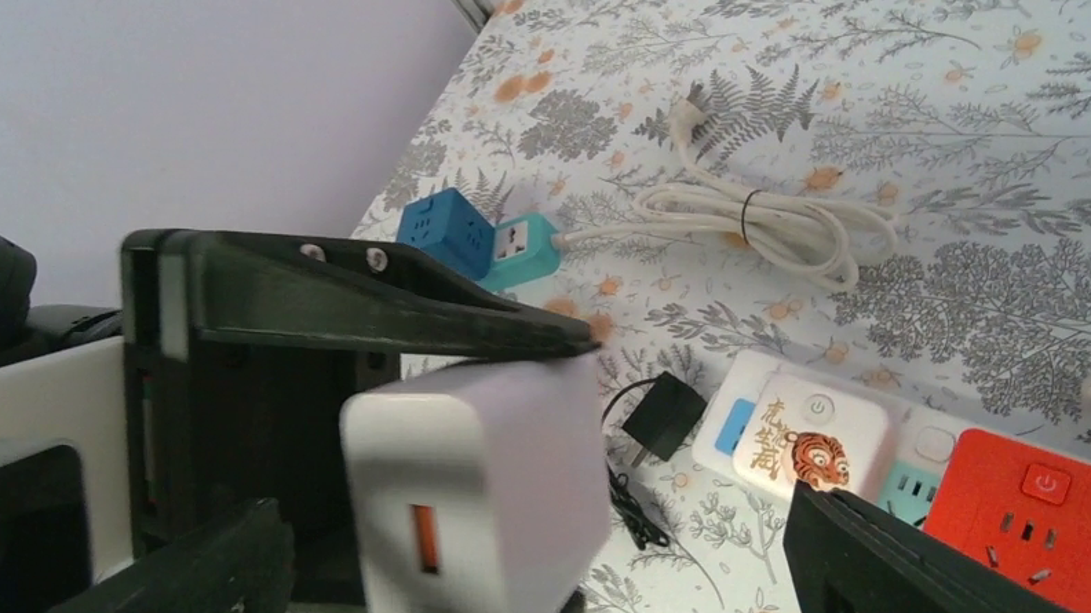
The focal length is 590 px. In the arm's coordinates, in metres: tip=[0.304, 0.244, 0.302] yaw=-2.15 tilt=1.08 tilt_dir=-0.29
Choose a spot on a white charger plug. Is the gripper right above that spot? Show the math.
White charger plug: at (473, 444)
Spot straight below the gripper: (550, 529)
Offset right in the image ≈ -0.004 m
Offset up in the image ≈ 0.009 m
Image right, in the arm's axes = (cos(yaw), sin(yaw)) = (cos(-2.15), sin(-2.15)) = (-0.547, -0.837)
Image up, in the arm's axes = (-sin(yaw), cos(yaw)) = (0.837, -0.547)
Move = offset right · image right + offset up · image up = -0.004 · (-0.547, -0.837) + 0.009 · (0.837, -0.547) = (0.010, -0.002) m
Goal = tip + move = (0.304, 0.244) + (0.010, -0.002) = (0.314, 0.242) m
Length of the move = √(0.010² + (-0.002)²) = 0.010 m
Lined up (within 0.02 m)? 0.010 < 0.02, so yes
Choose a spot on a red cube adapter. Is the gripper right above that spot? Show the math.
Red cube adapter: at (1024, 513)
Spot straight below the gripper: (550, 529)
Offset right in the image ≈ 0.090 m
Offset up in the image ≈ 0.035 m
Image right, in the arm's axes = (cos(yaw), sin(yaw)) = (cos(-2.15), sin(-2.15)) = (-0.547, -0.837)
Image up, in the arm's axes = (-sin(yaw), cos(yaw)) = (0.837, -0.547)
Move = offset right · image right + offset up · image up = 0.090 · (-0.547, -0.837) + 0.035 · (0.837, -0.547) = (-0.020, -0.094) m
Goal = tip + move = (0.304, 0.244) + (-0.020, -0.094) = (0.284, 0.150) m
Length of the move = √((-0.020)² + (-0.094)²) = 0.096 m
Lined up (within 0.02 m)? 0.096 ≥ 0.02, so no
